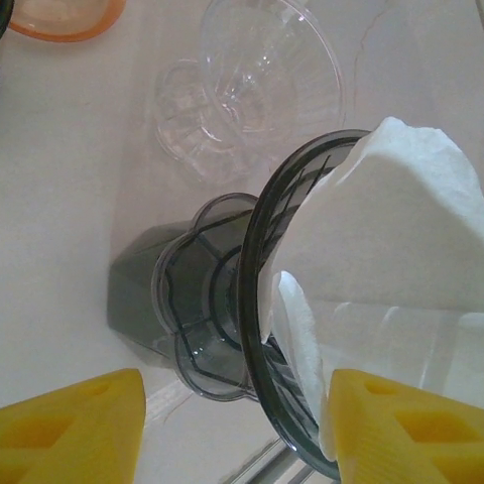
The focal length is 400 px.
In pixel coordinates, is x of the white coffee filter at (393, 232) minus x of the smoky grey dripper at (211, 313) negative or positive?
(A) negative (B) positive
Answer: B
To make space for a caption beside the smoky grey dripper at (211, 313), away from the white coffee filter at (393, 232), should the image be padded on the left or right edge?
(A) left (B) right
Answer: A
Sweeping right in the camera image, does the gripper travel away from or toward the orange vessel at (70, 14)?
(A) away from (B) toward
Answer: A
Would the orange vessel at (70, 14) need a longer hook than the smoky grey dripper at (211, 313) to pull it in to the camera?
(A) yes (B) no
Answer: A
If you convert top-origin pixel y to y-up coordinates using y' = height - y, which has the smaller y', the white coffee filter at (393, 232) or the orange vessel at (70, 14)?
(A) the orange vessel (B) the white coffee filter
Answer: B
